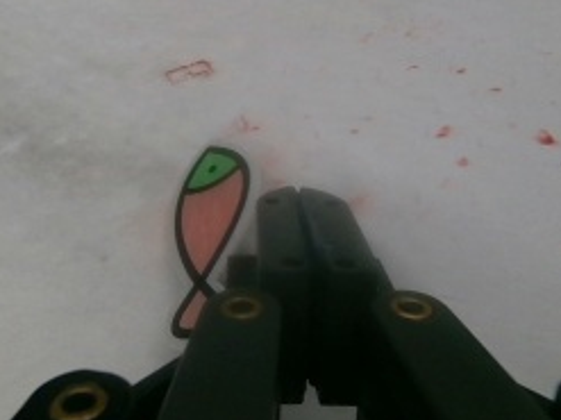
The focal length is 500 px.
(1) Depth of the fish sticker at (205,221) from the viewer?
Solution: 0.122 m from the camera.
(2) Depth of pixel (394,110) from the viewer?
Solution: 0.144 m from the camera.
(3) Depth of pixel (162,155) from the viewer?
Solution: 0.133 m from the camera.
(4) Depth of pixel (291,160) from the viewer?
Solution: 0.133 m from the camera.
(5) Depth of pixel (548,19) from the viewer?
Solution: 0.167 m from the camera.
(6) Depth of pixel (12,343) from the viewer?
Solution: 0.105 m from the camera.
